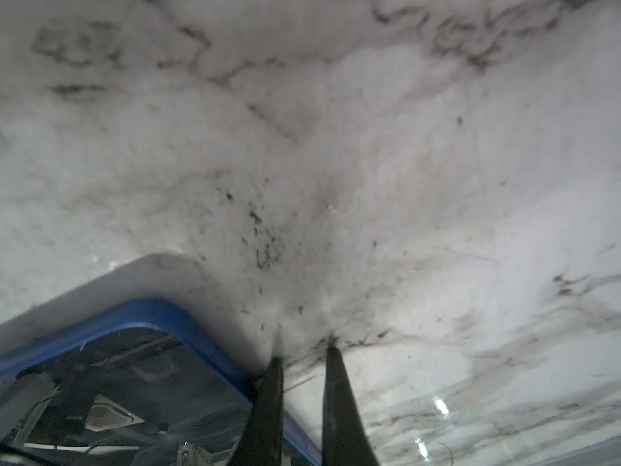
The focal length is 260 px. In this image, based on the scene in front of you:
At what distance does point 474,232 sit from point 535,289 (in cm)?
4.3

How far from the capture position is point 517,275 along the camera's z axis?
9.6cm

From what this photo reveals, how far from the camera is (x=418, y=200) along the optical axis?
71mm

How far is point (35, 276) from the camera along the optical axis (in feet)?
0.194

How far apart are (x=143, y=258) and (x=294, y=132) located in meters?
0.047

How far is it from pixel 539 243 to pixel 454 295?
29mm

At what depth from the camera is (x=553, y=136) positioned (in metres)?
0.069

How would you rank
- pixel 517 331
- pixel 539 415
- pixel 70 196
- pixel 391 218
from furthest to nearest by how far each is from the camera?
pixel 539 415, pixel 517 331, pixel 391 218, pixel 70 196

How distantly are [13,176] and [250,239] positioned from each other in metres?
0.050

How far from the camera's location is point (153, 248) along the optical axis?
0.062 metres

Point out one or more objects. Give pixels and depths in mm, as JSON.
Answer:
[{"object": "end phone", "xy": [107, 383], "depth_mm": 76}, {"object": "marble bench", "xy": [451, 162], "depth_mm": 67}]

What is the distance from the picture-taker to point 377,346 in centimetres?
10.2

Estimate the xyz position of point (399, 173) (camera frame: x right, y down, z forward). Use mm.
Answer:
(21, -14, 65)

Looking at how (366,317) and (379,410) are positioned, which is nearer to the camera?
(366,317)

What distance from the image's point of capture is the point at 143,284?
6.7 centimetres

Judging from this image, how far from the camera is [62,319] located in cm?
6.7

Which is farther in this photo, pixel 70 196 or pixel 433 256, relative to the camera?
pixel 433 256

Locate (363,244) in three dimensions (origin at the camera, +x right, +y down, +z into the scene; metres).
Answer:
(0.014, 0.003, 0.075)
